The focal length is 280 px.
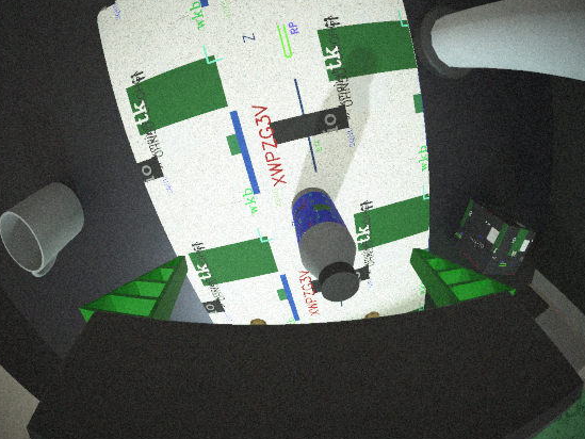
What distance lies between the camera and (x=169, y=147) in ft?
0.938

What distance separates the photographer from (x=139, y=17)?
0.213 m

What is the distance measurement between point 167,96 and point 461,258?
0.487 m

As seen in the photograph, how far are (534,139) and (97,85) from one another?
0.633 metres

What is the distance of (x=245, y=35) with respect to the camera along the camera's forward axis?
0.785ft

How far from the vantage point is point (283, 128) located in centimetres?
28.9

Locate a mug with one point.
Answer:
(47, 223)

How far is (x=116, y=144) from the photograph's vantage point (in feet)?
0.906

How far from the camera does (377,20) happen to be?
0.240m

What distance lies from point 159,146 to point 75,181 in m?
0.144

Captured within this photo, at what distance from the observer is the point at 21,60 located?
0.655 feet

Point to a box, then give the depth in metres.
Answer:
(492, 239), 0.301 metres

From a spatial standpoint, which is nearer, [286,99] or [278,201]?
[286,99]

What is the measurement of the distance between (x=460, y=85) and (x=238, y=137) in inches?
11.27

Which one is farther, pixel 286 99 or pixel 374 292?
pixel 374 292

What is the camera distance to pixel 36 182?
0.924ft

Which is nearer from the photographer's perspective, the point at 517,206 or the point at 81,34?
the point at 81,34

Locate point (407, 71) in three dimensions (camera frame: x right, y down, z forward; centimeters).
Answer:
(13.4, -16.7, 26.8)

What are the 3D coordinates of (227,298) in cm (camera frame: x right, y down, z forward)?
(-9.5, 11.8, 39.1)

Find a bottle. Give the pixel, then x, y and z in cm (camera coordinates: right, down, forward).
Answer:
(325, 244), at (2.7, 2.0, 22.3)
